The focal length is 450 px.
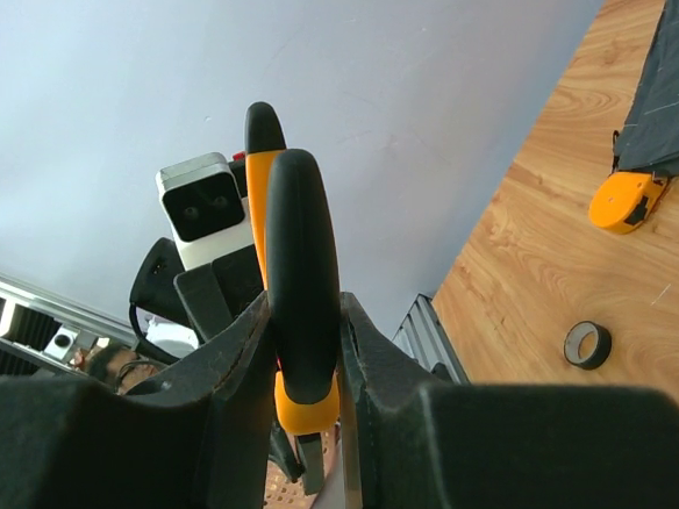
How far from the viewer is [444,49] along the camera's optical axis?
27.76 inches

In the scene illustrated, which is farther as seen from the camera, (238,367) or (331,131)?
(331,131)

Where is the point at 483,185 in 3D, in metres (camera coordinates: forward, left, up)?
(0.775, -0.245, 0.118)

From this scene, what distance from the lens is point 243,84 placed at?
0.718 meters

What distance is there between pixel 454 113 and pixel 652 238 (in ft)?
1.359

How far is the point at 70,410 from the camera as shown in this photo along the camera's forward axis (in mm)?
35

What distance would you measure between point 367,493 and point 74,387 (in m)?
0.048

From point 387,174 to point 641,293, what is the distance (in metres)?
0.456

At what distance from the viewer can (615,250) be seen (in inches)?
16.93

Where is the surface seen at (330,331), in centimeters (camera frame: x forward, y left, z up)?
(12.1, 0.2, -2.1)

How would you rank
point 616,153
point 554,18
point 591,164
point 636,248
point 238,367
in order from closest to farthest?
1. point 238,367
2. point 636,248
3. point 616,153
4. point 591,164
5. point 554,18

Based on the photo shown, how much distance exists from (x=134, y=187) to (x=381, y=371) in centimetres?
78.7

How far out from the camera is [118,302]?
84.4 centimetres

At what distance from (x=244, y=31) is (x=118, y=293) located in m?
0.520

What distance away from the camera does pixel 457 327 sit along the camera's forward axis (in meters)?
0.667

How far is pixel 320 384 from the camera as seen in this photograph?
0.133 meters

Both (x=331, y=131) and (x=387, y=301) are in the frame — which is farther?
(x=387, y=301)

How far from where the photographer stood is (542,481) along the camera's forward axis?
30 millimetres

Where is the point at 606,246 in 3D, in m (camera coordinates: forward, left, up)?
(0.444, -0.260, 0.008)

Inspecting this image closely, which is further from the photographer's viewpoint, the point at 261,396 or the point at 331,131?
the point at 331,131

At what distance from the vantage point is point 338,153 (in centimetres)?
75.9

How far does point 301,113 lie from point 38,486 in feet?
2.452

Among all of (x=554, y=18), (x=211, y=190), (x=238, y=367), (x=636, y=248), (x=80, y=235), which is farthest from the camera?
(x=80, y=235)
